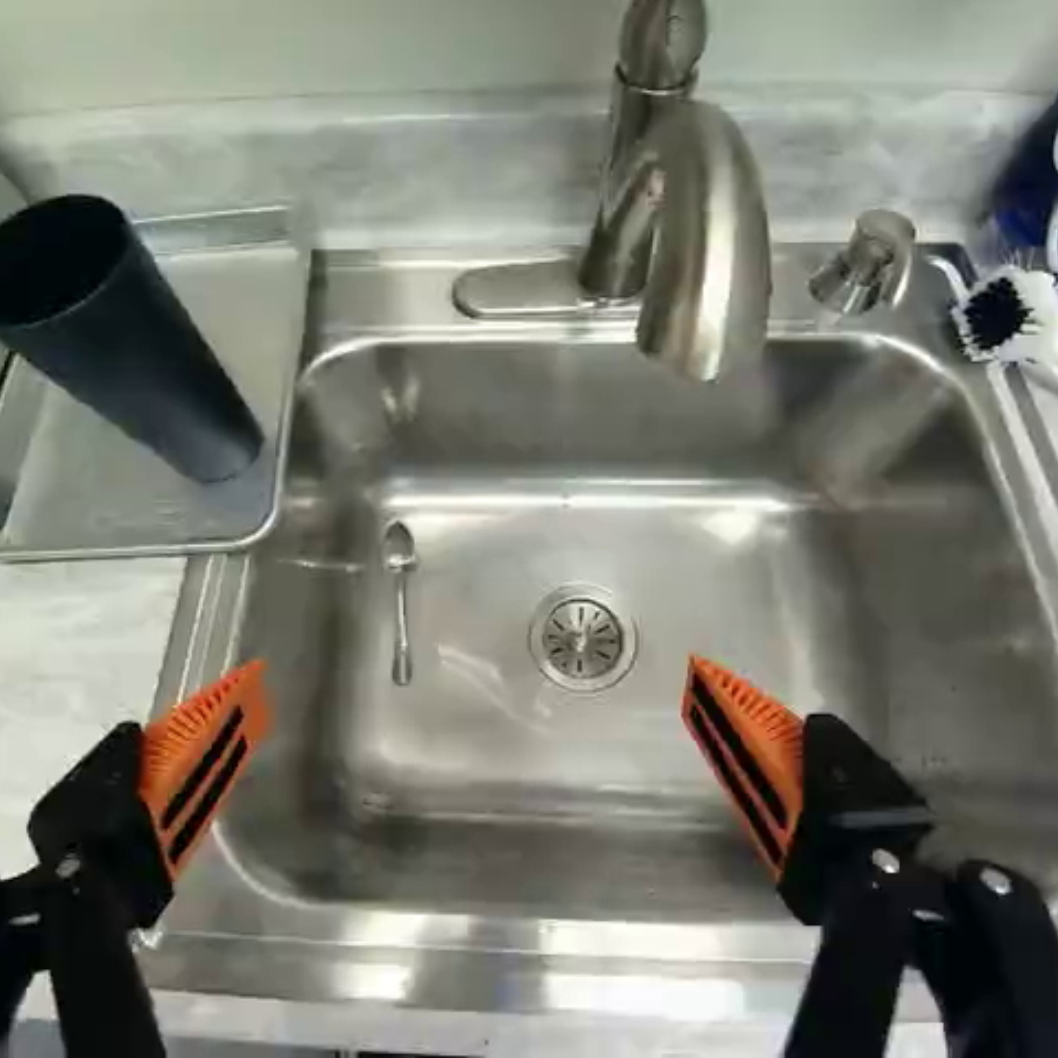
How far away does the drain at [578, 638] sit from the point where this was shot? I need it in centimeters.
Roughly 54.9 centimeters
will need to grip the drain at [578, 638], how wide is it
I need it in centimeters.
Roughly 10.7 centimeters
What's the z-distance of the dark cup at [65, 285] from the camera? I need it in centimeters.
Roughly 29.3 centimeters
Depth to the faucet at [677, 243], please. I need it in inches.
Roughly 8.0 inches
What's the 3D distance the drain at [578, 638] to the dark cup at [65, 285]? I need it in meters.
Roughly 0.488 meters
